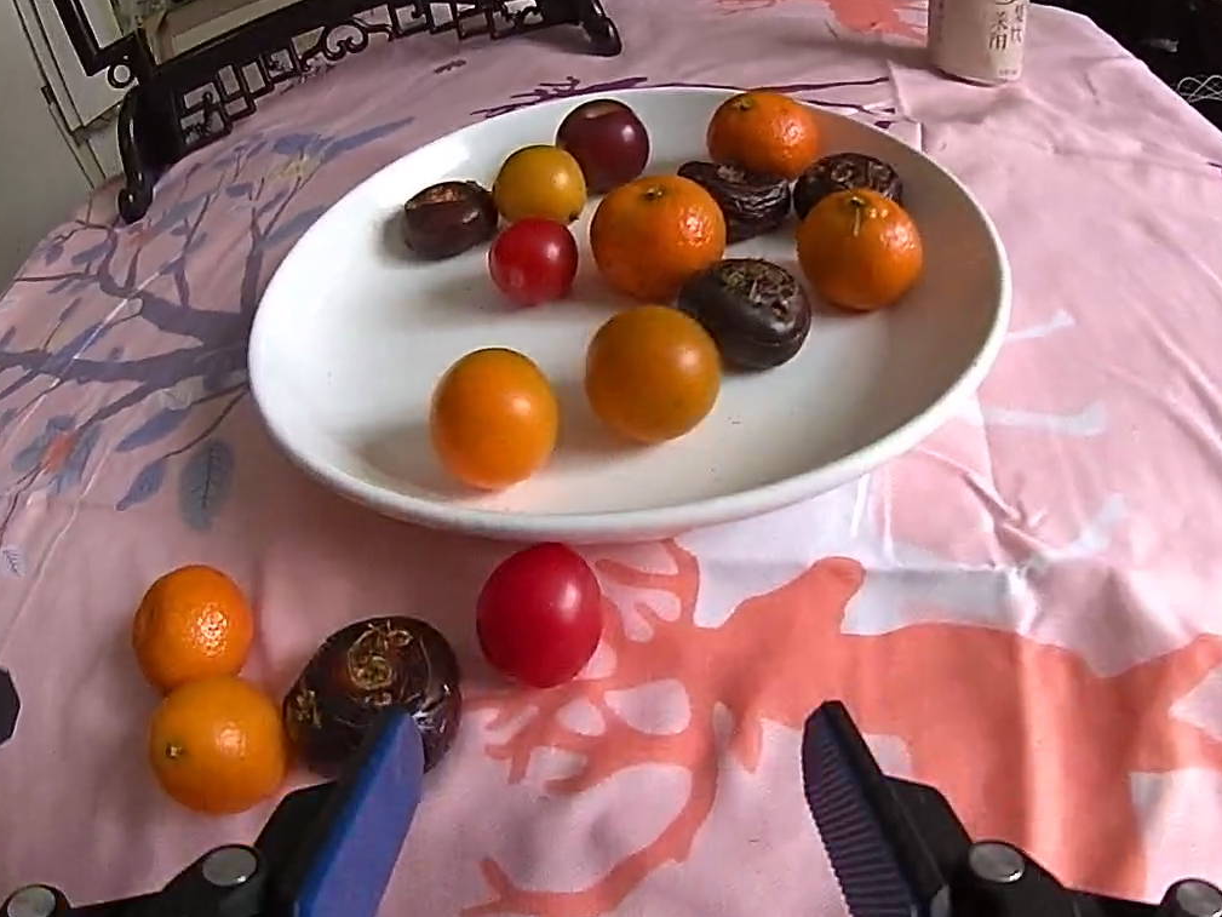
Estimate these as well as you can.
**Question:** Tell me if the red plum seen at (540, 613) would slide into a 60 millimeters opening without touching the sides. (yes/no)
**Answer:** Yes.

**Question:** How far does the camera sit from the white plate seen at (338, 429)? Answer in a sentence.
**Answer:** Measured from the camera, the white plate seen at (338, 429) is 220 millimeters away.

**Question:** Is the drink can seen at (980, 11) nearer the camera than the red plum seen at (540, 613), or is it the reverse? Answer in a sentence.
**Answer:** When the drink can seen at (980, 11) and the red plum seen at (540, 613) are compared by distance to the camera, the closer is the red plum.

